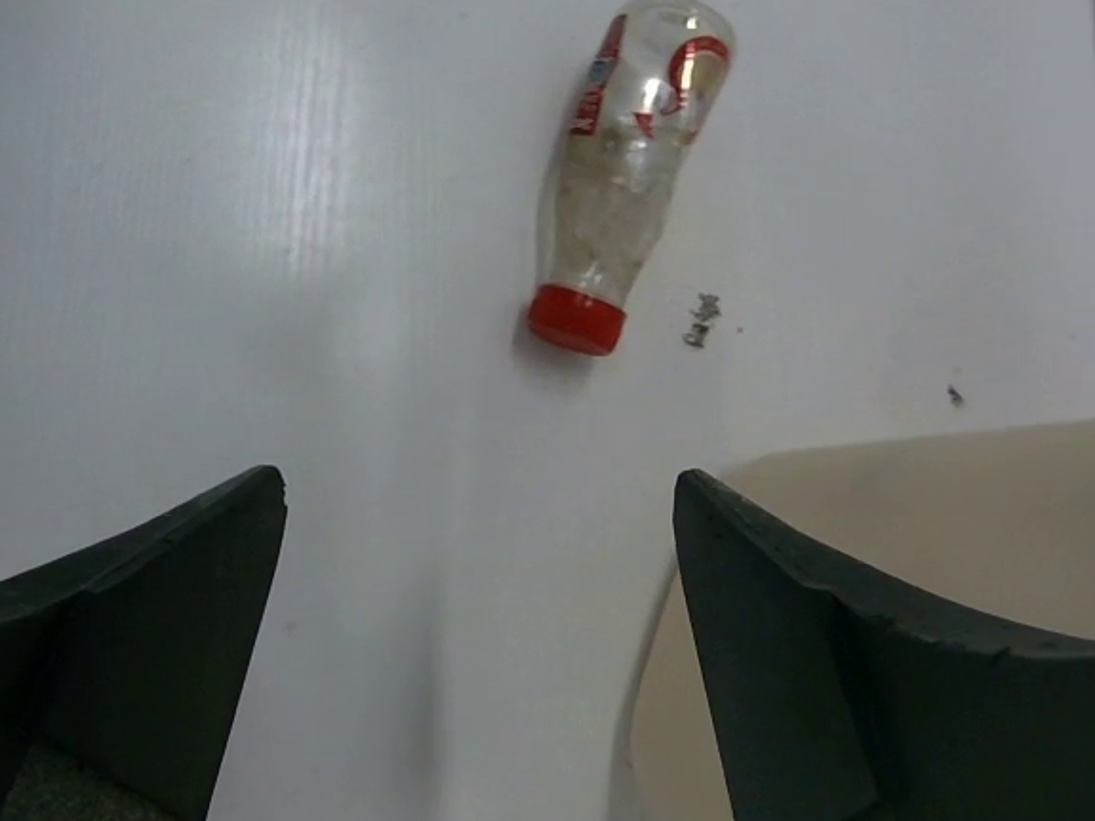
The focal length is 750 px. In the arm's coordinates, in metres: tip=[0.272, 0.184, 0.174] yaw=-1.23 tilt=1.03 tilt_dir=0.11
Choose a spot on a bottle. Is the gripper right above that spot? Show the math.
Bottle: at (659, 69)
Where the gripper would land: (348, 478)
Error right in the image ≈ 0.111 m
Error up in the image ≈ 0.166 m
Image right, in the arm's axes = (cos(yaw), sin(yaw)) = (cos(-1.23), sin(-1.23)) = (0.334, -0.942)
Image up, in the arm's axes = (-sin(yaw), cos(yaw)) = (0.942, 0.334)
Move = error right × image right + error up × image up = 0.111 × (0.334, -0.942) + 0.166 × (0.942, 0.334) = (0.193, -0.049) m
Target = tip + move = (0.272, 0.184) + (0.193, -0.049) = (0.465, 0.135) m
Distance to move = √(0.193² + (-0.049)²) = 0.199 m
Lined up (within 0.02 m)? 0.199 ≥ 0.02, so no
